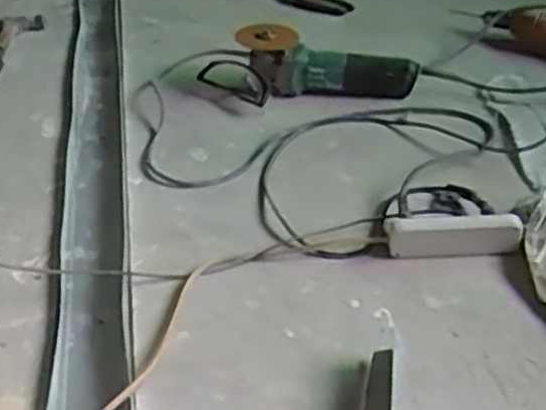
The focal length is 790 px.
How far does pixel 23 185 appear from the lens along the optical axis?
1.067m

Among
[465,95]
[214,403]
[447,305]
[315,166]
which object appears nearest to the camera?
[214,403]

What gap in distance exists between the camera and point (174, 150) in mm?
1136

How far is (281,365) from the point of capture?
2.578ft

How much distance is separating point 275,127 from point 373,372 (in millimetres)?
509

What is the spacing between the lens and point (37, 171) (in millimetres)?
1091

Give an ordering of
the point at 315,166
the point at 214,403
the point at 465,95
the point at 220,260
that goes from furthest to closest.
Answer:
the point at 465,95 → the point at 315,166 → the point at 220,260 → the point at 214,403

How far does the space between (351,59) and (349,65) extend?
0.41 inches

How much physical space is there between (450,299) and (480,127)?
1.251 ft

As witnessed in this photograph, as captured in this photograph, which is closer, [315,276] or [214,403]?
[214,403]

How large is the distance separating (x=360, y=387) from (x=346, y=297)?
5.22 inches

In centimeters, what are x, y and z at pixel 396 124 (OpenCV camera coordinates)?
(18.2, -11.9, 116.5)

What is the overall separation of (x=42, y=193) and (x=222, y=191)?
244 mm

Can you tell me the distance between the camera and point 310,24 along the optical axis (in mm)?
1555

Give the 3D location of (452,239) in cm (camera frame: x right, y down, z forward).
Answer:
(20.4, 3.9, 90.8)

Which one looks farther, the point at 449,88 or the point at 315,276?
the point at 449,88

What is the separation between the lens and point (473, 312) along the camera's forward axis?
32.79 inches

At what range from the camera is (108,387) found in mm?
772

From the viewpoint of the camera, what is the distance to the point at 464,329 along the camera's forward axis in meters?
0.813

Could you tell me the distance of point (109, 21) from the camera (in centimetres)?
159.6

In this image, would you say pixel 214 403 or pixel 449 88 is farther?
pixel 449 88

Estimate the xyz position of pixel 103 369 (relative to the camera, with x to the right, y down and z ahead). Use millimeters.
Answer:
(-170, 165, 799)

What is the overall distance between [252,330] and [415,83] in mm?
579
